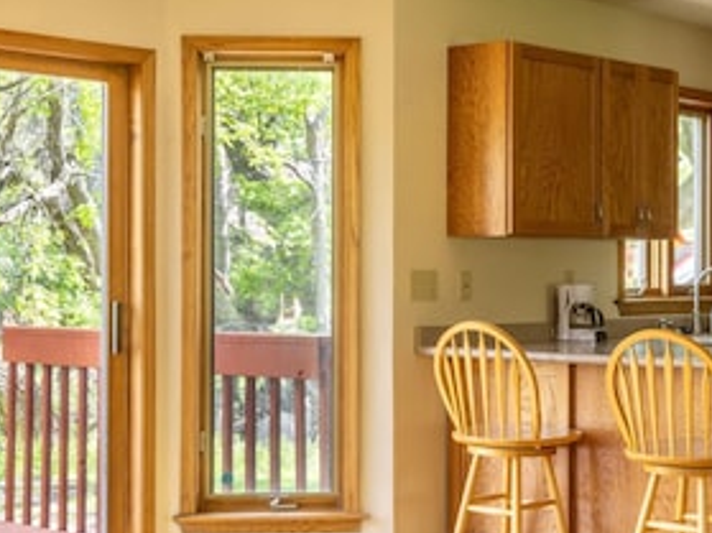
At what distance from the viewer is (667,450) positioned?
4.57 meters

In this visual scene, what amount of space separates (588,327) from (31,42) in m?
2.51

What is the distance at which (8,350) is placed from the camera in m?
5.17

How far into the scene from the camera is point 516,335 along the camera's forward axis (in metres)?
6.04

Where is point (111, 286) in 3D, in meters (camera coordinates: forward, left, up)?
(5.40, 0.89, -0.07)

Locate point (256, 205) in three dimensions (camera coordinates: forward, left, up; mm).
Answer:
(5549, 372, 230)

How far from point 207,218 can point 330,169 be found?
0.50 metres

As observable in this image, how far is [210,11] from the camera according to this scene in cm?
547

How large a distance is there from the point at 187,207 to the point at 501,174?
1177 mm

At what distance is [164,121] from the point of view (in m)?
5.43

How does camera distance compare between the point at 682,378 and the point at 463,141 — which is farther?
the point at 463,141

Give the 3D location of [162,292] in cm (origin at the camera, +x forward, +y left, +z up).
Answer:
(543, 71, -9)

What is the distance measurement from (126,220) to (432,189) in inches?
45.8

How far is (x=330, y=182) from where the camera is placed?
5.58 m

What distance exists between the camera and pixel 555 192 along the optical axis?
18.8 ft

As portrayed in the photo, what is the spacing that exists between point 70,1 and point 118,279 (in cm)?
100

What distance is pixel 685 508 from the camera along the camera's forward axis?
481 cm

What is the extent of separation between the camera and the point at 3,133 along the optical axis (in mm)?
5150

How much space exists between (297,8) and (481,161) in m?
0.90
